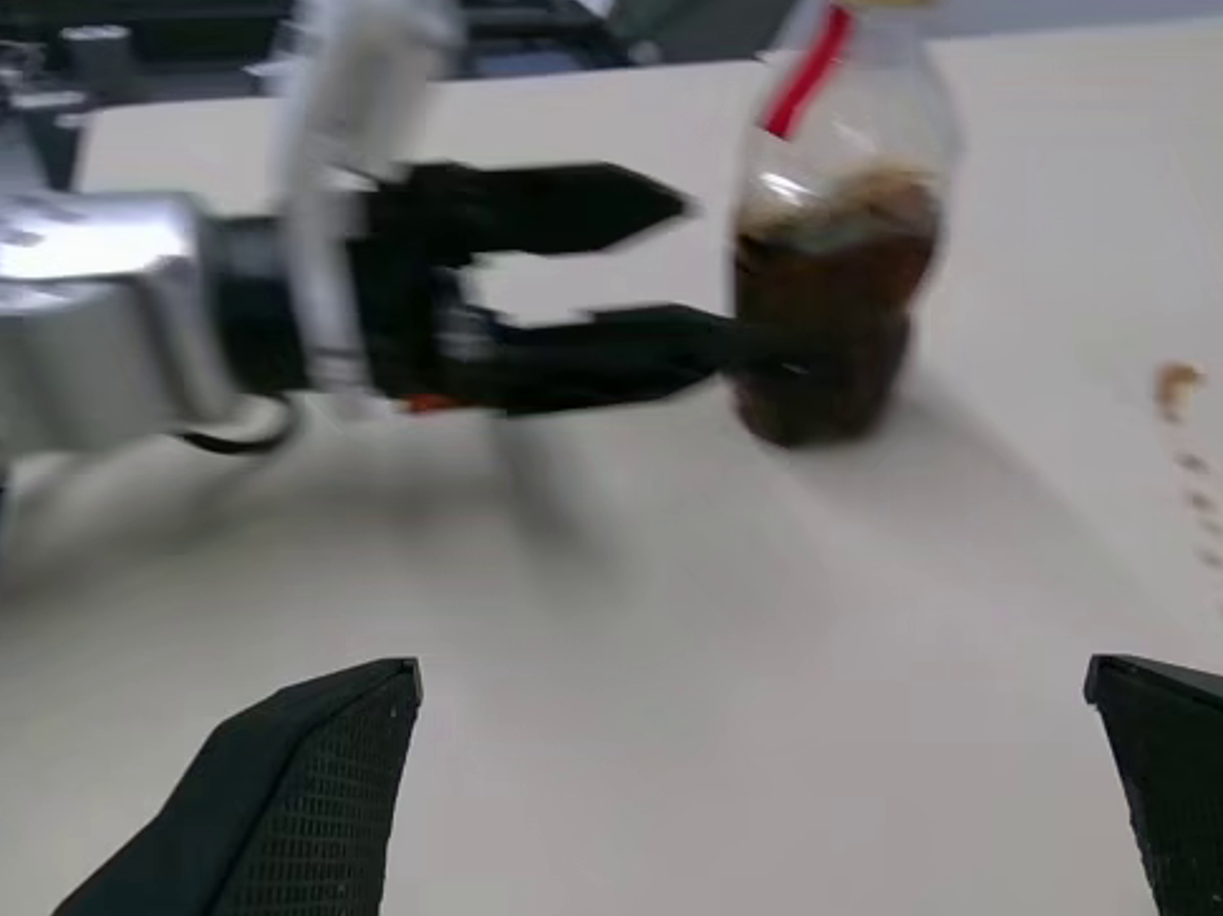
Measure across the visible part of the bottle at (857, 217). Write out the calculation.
Actual span ≈ 6.2 cm
Opposite edges: (737, 195), (943, 233)
Span in pixels = √((943 - 737)² + (233 - 195)²) = 209 px
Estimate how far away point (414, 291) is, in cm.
25.2
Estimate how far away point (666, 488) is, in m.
0.32
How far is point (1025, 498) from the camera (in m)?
0.32
